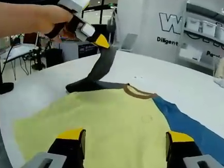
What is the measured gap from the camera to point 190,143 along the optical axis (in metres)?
0.066

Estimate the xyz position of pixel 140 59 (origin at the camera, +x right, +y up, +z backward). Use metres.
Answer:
(0.237, 0.208, -0.891)

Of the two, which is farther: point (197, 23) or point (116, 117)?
point (197, 23)

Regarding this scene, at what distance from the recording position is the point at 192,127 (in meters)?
0.240

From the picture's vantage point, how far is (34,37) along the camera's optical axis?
0.523m

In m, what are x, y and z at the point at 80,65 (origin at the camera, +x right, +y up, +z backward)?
(-0.194, 0.108, -0.651)

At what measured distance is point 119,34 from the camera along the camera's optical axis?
248.6 cm

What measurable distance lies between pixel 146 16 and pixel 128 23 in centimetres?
49.5

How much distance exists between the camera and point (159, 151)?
7.32 inches

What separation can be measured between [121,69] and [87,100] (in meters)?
0.350

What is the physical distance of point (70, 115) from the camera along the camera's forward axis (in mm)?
280

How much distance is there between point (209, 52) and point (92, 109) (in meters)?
2.744

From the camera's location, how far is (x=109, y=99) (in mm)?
355

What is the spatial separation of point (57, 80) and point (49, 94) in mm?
116

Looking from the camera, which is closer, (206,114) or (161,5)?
(206,114)

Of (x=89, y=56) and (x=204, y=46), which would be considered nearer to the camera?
(x=89, y=56)

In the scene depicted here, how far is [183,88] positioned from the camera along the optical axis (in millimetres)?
458
